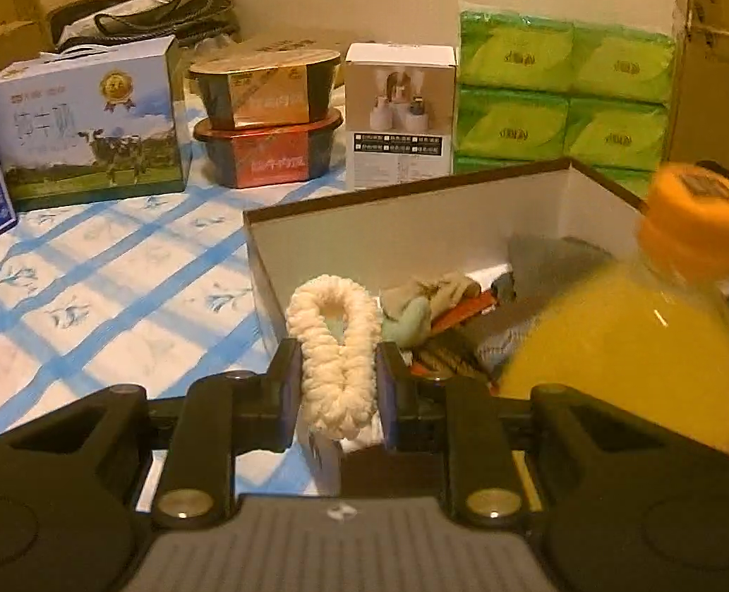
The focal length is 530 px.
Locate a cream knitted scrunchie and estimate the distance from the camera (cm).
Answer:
(335, 343), 16.1 cm

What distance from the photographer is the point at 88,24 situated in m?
1.055

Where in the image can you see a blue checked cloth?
(37, 307)

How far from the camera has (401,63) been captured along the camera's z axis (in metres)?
0.572

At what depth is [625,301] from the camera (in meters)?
0.134

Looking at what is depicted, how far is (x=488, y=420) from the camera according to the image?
0.089 m

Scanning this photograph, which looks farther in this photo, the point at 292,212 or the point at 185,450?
the point at 292,212

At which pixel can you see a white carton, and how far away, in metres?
(401, 117), 0.612 metres

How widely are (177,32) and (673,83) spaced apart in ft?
3.664

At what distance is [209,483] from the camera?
0.069 metres

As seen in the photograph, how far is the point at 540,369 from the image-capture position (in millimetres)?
151

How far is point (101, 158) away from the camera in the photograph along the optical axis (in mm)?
645

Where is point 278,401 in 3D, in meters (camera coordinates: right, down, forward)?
(-0.017, 0.022, 0.105)

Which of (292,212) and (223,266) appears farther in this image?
(223,266)

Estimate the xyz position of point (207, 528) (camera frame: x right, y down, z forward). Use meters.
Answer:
(-0.019, 0.030, 0.061)

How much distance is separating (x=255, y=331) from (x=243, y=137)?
31.2cm

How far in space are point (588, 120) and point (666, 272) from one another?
0.508 meters

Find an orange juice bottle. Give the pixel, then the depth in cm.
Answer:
(637, 329), 13.0 cm

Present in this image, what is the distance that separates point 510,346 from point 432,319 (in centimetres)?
8.7

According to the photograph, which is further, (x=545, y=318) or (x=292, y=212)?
(x=292, y=212)

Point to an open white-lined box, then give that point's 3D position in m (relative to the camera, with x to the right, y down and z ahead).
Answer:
[397, 219], at (0.030, -0.068, 0.470)

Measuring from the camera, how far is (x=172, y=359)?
0.443 m
